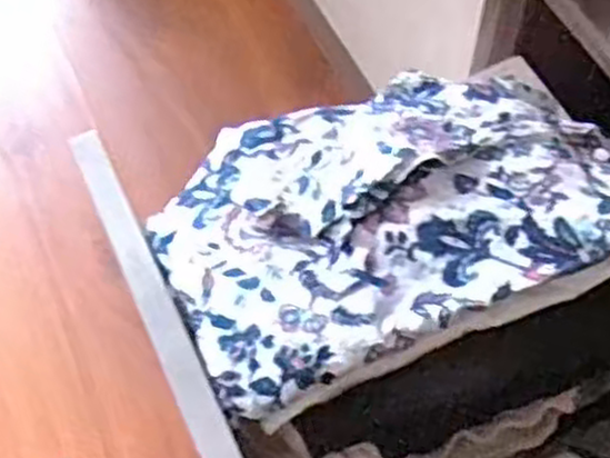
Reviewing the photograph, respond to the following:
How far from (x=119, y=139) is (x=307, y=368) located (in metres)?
0.61

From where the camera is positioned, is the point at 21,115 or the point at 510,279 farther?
the point at 21,115

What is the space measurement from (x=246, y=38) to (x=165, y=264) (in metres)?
0.64

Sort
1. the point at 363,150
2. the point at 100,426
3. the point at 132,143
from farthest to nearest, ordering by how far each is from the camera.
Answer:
the point at 132,143 > the point at 100,426 > the point at 363,150

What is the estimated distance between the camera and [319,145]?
508 mm

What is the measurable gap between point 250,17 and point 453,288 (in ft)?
2.33

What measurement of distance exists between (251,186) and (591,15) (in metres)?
0.25

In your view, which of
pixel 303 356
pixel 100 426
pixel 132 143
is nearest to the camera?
pixel 303 356

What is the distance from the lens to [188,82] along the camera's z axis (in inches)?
40.62

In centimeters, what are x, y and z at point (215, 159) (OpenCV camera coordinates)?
(-5.6, -4.3, 52.2)

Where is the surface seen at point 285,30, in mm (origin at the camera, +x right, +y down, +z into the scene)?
(-25, -253, 1064)

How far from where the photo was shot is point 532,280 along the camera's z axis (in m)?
0.44

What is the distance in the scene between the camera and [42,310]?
0.88 m

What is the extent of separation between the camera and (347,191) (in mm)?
474

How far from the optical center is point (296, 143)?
515 mm

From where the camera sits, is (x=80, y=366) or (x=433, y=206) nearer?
(x=433, y=206)

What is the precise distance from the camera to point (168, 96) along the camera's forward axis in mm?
1018

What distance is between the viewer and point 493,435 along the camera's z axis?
47.0 cm

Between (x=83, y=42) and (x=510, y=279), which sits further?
(x=83, y=42)

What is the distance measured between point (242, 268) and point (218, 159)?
0.09m

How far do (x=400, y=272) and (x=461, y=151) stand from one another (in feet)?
0.27

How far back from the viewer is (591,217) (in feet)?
1.48

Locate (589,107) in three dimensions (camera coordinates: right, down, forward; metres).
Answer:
(0.210, -0.090, 0.619)
